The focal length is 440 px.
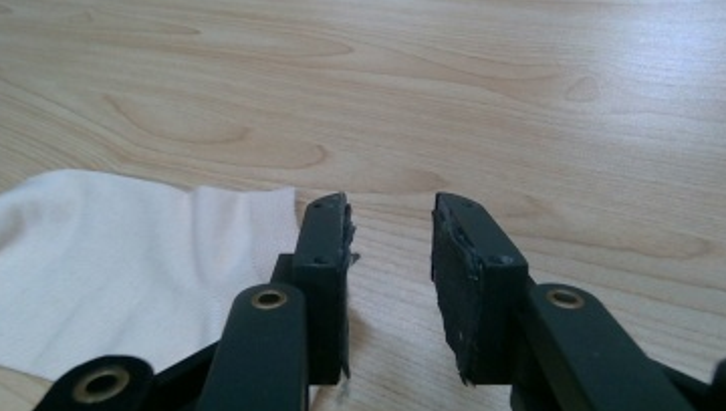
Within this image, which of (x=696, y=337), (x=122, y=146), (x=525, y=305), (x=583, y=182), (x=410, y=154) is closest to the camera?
(x=525, y=305)

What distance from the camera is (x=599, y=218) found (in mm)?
144

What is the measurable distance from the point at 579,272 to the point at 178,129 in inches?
7.10

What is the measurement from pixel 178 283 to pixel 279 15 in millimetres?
159

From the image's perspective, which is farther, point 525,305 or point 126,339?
point 126,339

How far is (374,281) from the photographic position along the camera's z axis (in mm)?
148

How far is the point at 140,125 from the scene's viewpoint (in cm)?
21.5

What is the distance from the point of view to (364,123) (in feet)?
0.612

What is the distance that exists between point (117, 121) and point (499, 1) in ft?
0.652

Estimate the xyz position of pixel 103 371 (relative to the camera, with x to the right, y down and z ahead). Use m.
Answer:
(-0.036, 0.023, 0.059)

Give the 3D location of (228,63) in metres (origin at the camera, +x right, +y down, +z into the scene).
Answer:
(-0.070, -0.074, 0.228)

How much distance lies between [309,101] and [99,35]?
16.7 cm

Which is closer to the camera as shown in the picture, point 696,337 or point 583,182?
point 696,337

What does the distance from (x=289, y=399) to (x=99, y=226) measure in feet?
0.551

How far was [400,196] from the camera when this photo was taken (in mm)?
163

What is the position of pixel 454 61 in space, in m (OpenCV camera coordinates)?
(0.041, -0.064, 0.196)

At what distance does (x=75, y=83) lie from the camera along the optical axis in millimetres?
247

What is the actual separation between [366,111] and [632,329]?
0.411 ft

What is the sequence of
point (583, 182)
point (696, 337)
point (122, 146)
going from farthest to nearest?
point (122, 146), point (583, 182), point (696, 337)

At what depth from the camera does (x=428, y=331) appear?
13.5 cm

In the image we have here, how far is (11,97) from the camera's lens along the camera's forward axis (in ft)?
0.825

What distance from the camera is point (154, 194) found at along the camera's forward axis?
0.618 feet

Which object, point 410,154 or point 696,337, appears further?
point 410,154
